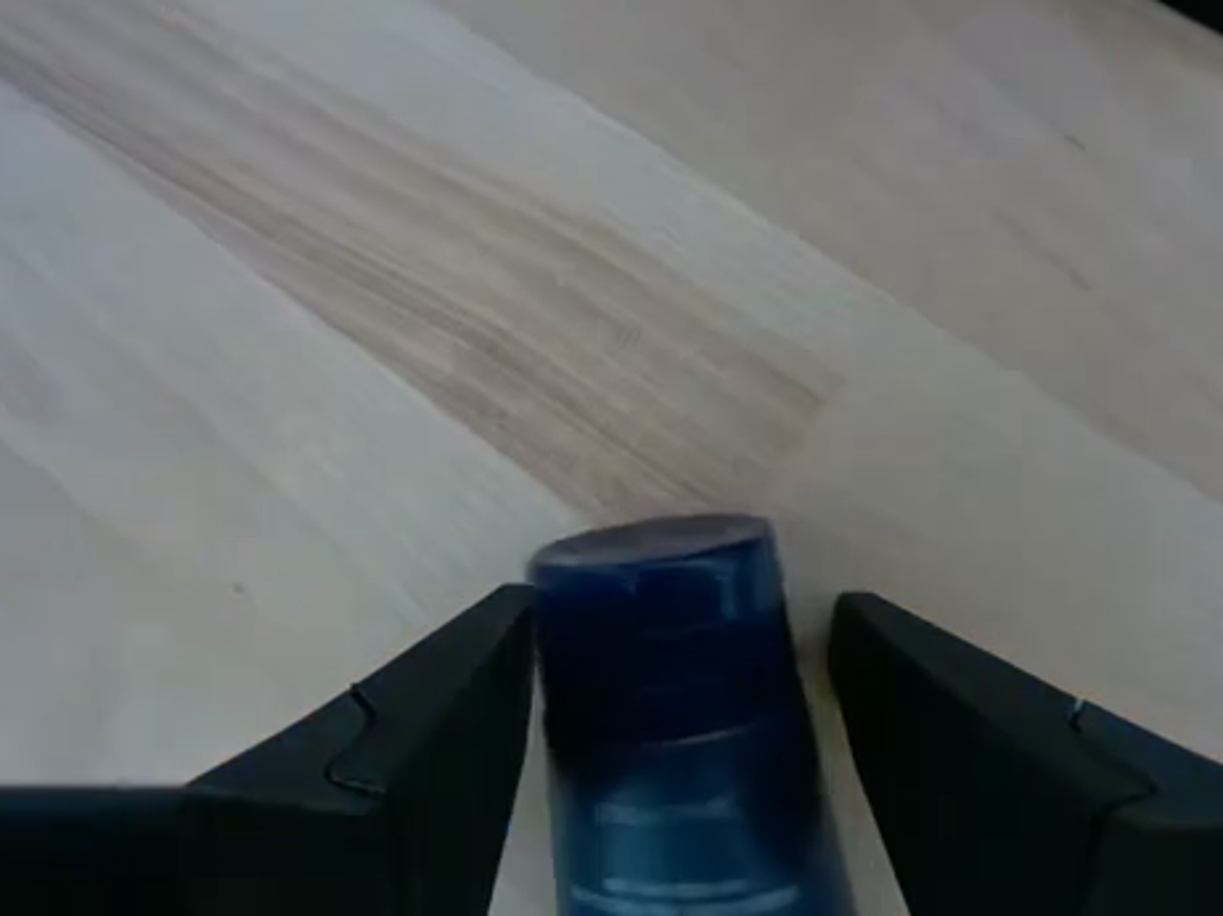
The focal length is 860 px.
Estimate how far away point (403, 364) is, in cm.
11.0
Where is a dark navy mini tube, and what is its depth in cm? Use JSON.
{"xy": [665, 718], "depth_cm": 8.8}
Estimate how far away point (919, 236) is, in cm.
9.9
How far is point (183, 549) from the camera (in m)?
0.115
